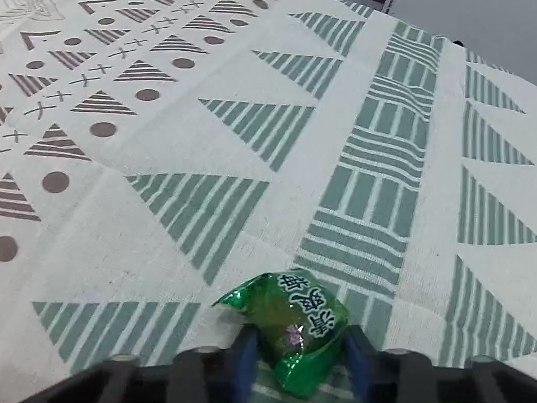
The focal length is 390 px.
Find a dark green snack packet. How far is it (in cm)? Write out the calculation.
Location: (299, 318)
Endpoints: (256, 276), (331, 368)
Span in the image = √((331 - 256)² + (368 - 276)²) = 119 px
True span ≈ 4.4 cm
Depth = focal length · true span / span in the image = 390 · 4.4 / 119 = 14.4 cm
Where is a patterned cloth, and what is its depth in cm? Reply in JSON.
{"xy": [119, 138], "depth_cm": 20.2}
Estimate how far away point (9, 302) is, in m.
0.137
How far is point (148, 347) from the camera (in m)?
0.145
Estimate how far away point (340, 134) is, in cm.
24.4
